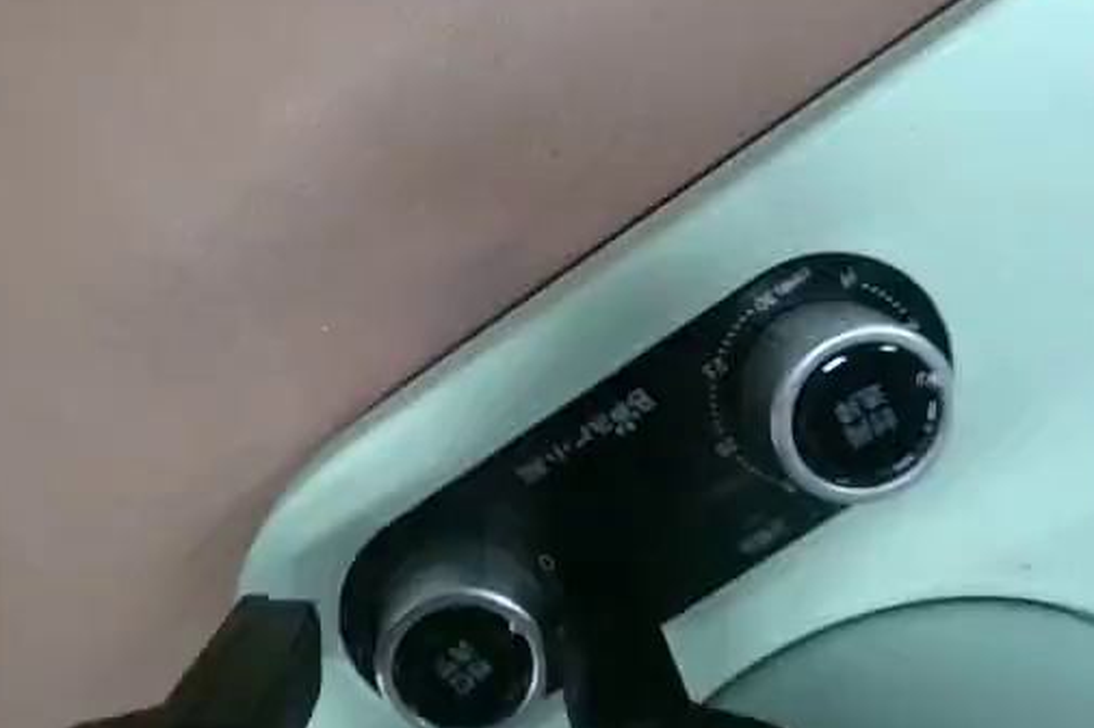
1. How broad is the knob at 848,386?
3.6 centimetres
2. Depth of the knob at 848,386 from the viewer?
14.0 centimetres
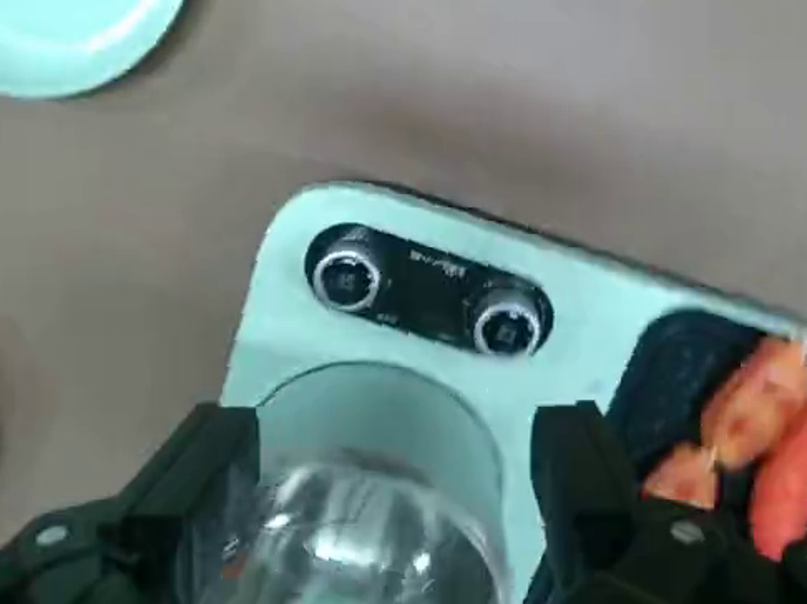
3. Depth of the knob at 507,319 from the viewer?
32.0 centimetres
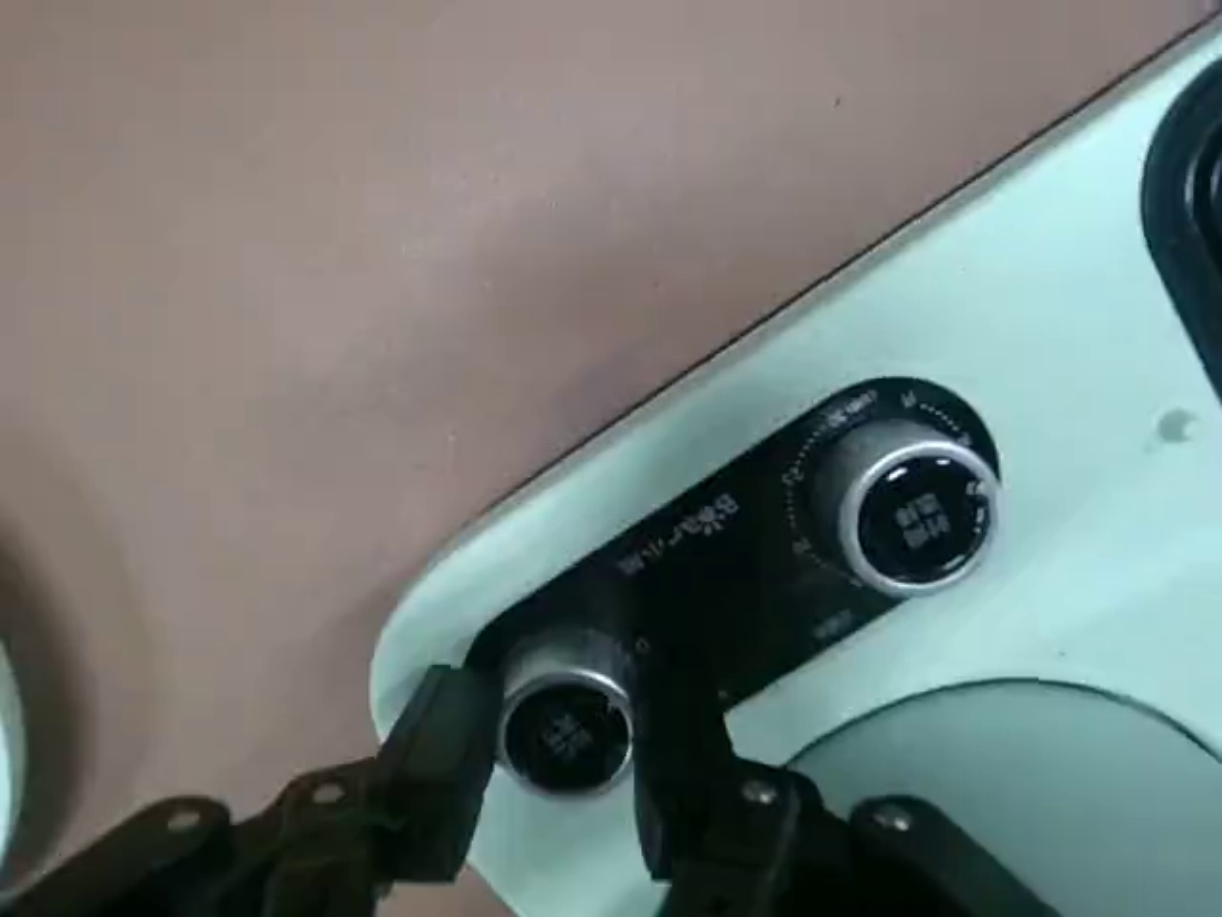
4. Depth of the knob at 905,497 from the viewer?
14.1 centimetres
